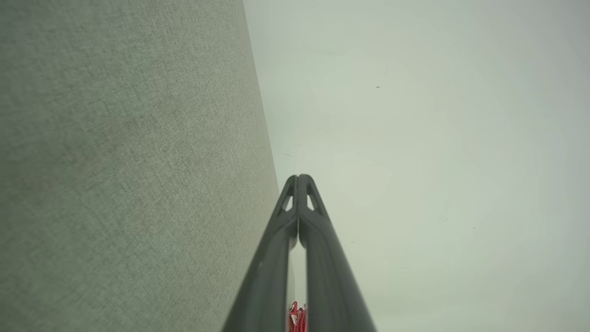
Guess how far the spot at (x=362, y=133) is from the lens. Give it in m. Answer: 0.536
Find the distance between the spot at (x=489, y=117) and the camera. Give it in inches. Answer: 19.4
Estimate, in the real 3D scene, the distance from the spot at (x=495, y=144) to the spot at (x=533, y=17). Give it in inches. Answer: 10.4
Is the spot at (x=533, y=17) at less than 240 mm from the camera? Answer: no
